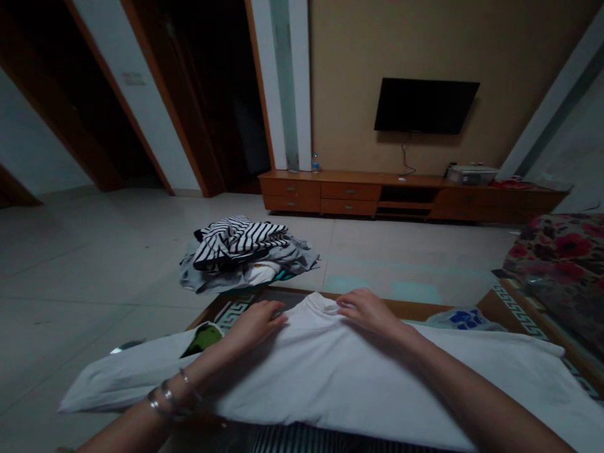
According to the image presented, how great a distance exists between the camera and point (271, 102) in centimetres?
168.1

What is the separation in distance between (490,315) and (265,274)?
79.0cm

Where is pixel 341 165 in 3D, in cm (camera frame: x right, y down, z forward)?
(40.0, -79.2, 194.0)

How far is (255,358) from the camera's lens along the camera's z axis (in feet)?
1.05

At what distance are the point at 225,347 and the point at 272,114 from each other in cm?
205.1

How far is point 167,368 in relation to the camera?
32.4cm

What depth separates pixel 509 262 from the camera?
915 millimetres

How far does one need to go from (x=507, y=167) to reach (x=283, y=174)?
2.16m

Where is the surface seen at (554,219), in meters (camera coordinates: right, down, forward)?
(1.162, -0.047, 0.706)

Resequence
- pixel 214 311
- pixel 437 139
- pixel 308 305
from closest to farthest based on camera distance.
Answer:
pixel 308 305 → pixel 214 311 → pixel 437 139

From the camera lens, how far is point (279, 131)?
1.82 m

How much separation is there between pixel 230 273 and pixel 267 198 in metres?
1.57

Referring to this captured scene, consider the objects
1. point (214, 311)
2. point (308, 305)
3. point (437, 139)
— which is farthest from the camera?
point (437, 139)

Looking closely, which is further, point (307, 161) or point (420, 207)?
point (307, 161)

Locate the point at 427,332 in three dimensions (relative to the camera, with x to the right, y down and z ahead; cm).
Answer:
(26.0, 29.4, 35.6)

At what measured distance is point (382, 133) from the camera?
168.7 centimetres

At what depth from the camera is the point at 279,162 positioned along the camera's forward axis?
6.672ft

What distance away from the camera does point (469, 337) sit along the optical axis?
0.32m

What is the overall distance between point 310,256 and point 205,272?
275 mm

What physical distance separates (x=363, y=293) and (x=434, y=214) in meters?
1.76

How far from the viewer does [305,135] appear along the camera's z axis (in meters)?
1.82

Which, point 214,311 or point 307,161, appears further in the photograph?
point 307,161
